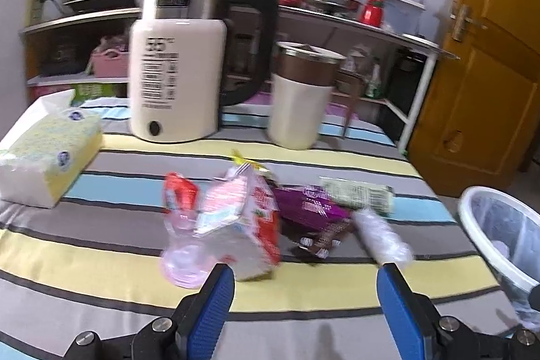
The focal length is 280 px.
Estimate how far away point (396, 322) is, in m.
0.092
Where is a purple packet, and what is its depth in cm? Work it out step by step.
Pixel: (308, 207)
Edge pixels: (310, 186), (312, 229)
Apparent size = sqrt((312 - 310)^2 + (229 - 186)^2) = 43 px
True size ≈ 3.5 cm
Distance from the camera = focal length * true size / apparent size = 280 * 3.5 / 43 = 22.8 cm
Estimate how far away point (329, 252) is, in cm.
23.7
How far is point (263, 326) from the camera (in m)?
0.167
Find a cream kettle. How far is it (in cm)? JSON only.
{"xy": [181, 37], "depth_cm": 26.5}
